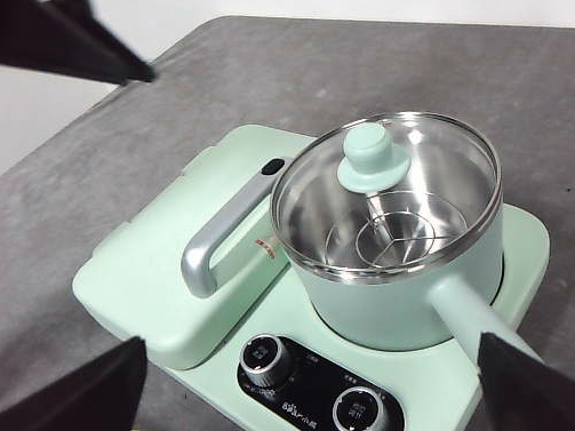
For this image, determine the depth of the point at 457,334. roughly 29 cm
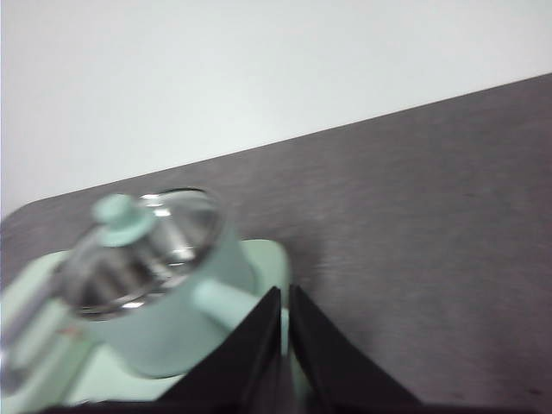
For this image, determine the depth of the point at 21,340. roughly 34 cm
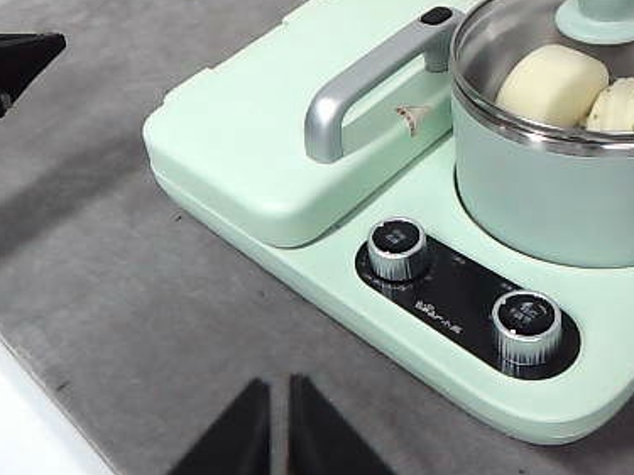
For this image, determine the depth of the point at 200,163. roughly 48 cm
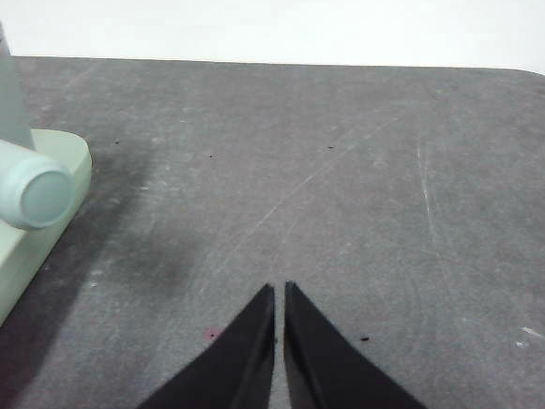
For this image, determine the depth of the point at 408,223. roughly 34 cm
